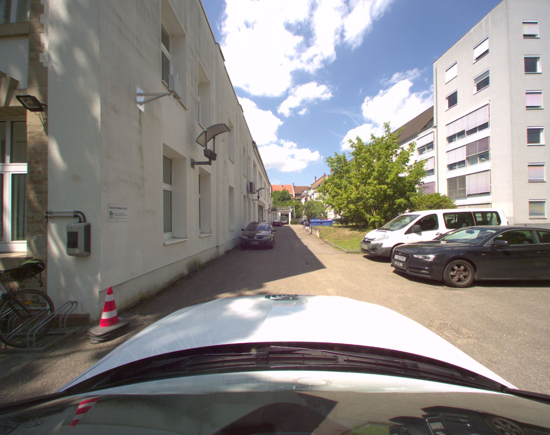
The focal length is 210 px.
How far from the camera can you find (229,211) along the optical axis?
1162 centimetres

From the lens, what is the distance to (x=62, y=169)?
311 centimetres

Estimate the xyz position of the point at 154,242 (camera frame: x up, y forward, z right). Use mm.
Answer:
(-539, 4343, -2622)

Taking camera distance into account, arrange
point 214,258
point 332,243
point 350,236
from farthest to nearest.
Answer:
point 350,236
point 332,243
point 214,258

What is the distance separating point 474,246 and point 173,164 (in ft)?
25.4

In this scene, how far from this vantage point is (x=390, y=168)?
1469 cm

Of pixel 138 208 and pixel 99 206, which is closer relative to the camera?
pixel 99 206

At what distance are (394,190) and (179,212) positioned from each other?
13972mm

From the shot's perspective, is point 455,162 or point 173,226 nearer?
point 173,226

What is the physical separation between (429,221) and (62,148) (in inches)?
399

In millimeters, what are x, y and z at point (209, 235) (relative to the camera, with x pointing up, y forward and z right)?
(-676, 7419, -2517)

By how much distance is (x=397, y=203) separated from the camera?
13846 mm

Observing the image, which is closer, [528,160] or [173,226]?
[173,226]

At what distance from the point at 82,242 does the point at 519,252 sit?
27.2ft

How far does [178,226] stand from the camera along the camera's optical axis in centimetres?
566

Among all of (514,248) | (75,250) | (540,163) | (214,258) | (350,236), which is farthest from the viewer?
(540,163)

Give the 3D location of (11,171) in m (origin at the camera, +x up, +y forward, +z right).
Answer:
(0.75, 3.51, -4.56)

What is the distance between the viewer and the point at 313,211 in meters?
62.9

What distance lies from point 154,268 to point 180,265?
118cm

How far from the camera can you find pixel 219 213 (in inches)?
335

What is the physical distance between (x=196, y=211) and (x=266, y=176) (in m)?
27.8

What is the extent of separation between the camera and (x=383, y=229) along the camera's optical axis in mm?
8236

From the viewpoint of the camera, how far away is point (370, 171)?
1561cm
